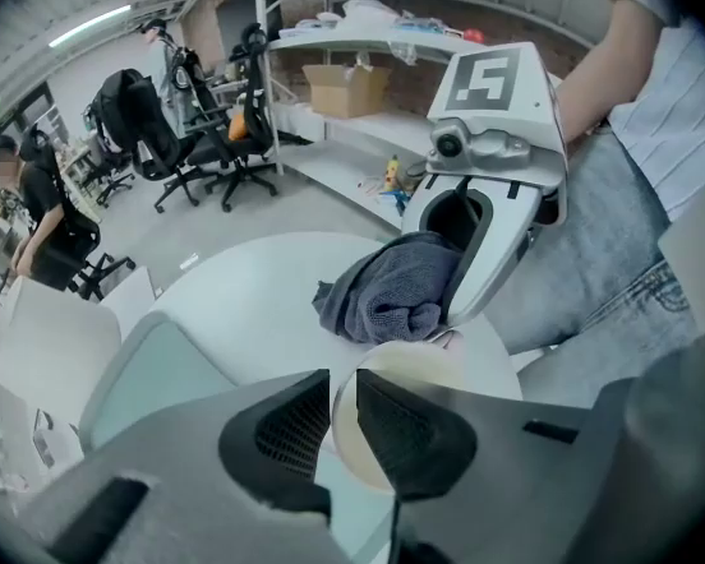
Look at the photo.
Operator: The spot at pixel (250, 264) vs the spot at pixel (272, 178): is the first one farther from the camera?
Robot: nope
Operator: Need to know if the dark blue-grey cloth is further from the camera than the spot at pixel (386, 193).
Robot: nope
